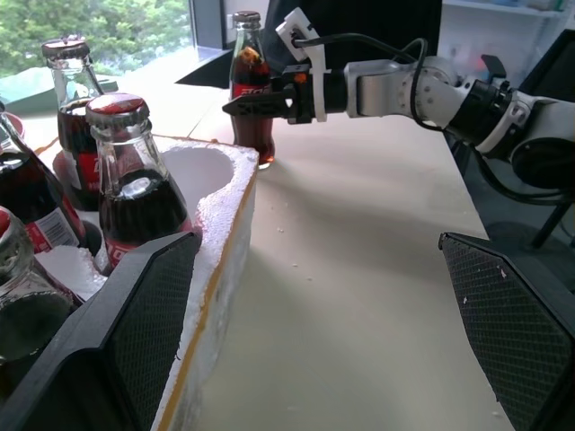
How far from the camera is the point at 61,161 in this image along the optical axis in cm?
25.7

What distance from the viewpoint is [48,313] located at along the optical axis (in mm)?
121

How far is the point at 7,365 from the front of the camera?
11.7cm

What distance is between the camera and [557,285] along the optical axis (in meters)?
0.067

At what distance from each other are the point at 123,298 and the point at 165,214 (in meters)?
0.137

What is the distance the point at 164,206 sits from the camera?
194mm

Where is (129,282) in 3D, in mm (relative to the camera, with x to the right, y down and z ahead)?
(-31, 13, 68)

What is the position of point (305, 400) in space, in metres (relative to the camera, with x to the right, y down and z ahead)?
(0.012, 0.121, 0.231)

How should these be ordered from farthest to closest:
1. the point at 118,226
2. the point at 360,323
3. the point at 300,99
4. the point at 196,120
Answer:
the point at 196,120
the point at 300,99
the point at 360,323
the point at 118,226

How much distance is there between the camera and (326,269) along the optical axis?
1.053 ft

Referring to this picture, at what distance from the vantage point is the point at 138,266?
0.239ft

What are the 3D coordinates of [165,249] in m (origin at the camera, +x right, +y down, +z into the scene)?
(-0.029, 0.008, 0.083)

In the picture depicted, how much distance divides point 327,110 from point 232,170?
0.178 metres

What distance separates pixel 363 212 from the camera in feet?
1.273

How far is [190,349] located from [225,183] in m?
0.139

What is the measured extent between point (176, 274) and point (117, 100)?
120mm

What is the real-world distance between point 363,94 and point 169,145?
0.675 feet

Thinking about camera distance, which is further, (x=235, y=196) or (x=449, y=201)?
(x=449, y=201)

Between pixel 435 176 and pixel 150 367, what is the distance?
1.483 feet

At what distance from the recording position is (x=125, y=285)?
2.66 inches

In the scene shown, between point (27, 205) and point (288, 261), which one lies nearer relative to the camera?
point (27, 205)

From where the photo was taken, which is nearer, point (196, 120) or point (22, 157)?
point (22, 157)

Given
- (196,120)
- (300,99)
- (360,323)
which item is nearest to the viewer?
(360,323)
